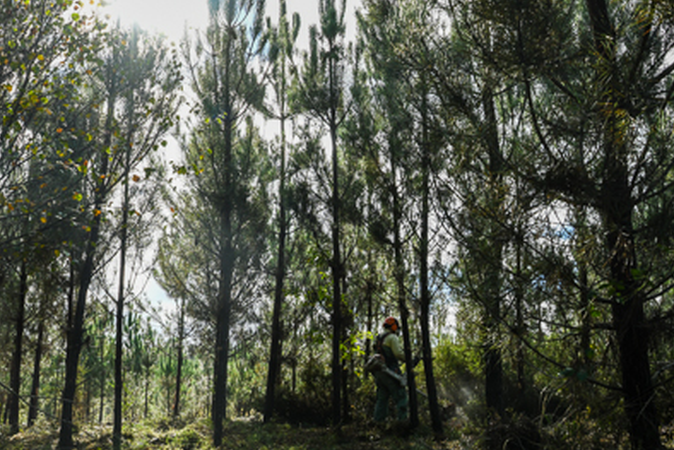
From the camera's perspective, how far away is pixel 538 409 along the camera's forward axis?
31.4 ft

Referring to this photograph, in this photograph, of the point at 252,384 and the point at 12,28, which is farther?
the point at 252,384

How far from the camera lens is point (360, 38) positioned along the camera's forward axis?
11805 millimetres

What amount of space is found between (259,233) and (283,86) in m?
3.71

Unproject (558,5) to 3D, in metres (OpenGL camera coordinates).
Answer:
(1.69, 1.66, -4.55)

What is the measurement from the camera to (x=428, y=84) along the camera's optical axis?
203 inches

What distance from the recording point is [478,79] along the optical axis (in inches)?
201

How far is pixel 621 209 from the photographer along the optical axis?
4405 millimetres

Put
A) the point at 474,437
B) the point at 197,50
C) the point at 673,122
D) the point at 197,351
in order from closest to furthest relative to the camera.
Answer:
the point at 673,122
the point at 474,437
the point at 197,50
the point at 197,351

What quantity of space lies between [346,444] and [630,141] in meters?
7.36

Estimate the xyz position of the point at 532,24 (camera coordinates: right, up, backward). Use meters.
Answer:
(1.46, 1.48, -4.43)

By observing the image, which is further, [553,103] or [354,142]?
[354,142]

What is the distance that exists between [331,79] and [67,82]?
24.6 feet

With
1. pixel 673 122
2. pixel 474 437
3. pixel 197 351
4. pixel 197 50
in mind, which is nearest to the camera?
pixel 673 122

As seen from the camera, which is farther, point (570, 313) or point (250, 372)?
point (250, 372)

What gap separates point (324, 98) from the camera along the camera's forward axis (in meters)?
11.8

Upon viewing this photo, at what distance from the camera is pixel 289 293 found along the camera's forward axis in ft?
49.7

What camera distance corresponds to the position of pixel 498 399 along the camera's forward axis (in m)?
9.47

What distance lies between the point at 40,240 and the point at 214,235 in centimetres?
786

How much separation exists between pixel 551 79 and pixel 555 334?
6.66 ft

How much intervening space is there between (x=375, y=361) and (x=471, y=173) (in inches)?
242

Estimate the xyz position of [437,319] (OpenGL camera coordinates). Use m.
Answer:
(2.28, -2.16, -13.19)

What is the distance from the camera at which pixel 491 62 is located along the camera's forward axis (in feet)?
15.2
